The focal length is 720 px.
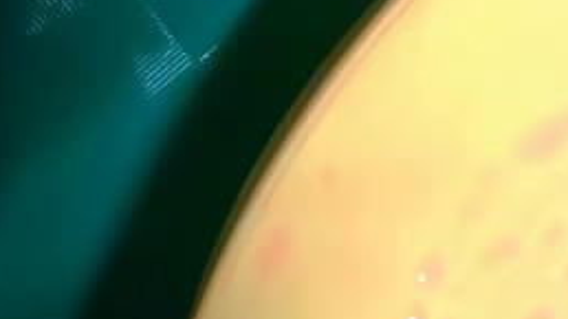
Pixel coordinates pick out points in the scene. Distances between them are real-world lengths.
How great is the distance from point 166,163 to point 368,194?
0.026 metres

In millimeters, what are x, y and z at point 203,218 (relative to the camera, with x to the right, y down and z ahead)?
(-10, 7, 88)

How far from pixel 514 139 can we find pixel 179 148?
0.147ft

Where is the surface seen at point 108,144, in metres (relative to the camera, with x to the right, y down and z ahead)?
(-0.020, -0.002, 0.081)

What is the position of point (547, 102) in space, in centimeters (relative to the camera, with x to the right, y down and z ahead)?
(3.4, -0.7, 10.1)

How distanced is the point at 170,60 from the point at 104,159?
14mm

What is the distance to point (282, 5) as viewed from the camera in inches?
3.31

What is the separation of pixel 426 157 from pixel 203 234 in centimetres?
3.0

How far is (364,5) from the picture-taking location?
3.46 inches

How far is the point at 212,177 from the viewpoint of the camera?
8.7cm

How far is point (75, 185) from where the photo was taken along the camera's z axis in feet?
0.267

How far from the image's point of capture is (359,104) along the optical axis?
0.089 metres

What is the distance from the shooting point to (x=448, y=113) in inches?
3.71

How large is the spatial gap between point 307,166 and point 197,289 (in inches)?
0.83

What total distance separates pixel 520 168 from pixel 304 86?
0.108ft

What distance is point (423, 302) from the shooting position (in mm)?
100

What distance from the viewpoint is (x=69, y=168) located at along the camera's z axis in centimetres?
8.0

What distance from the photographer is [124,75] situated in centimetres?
8.0
